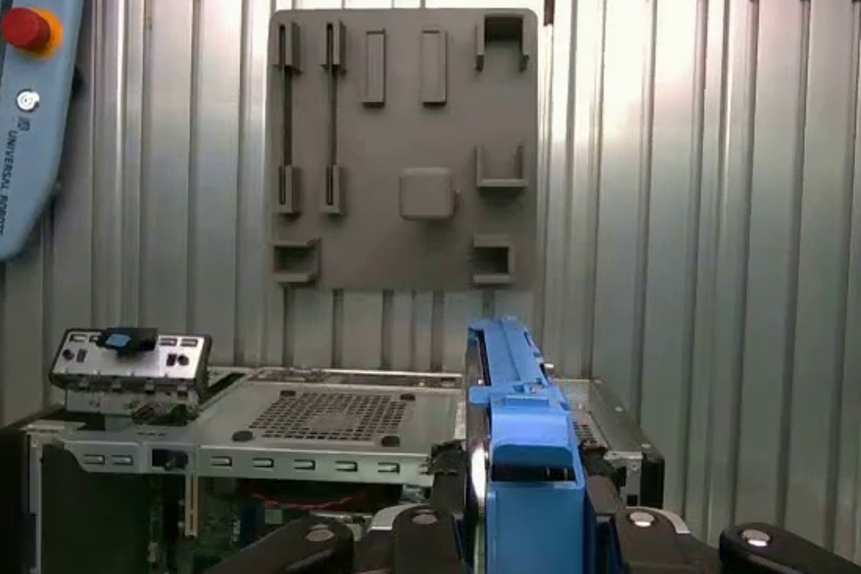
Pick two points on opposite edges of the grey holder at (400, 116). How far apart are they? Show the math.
Actual size ≈ 21.6 cm
Edges: (403, 10), (403, 289)
Apparent size = 289 - 10 = 279 px
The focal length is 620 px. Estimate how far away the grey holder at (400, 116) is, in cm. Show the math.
Depth = focal length * actual size / apparent size = 620 * 21.6 / 279 = 48.0 cm
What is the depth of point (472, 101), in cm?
47.9
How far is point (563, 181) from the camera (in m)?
0.488
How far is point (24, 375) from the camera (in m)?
0.501
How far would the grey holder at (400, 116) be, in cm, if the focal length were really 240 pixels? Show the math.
Depth = focal length * actual size / apparent size = 240 * 21.6 / 279 = 18.6 cm
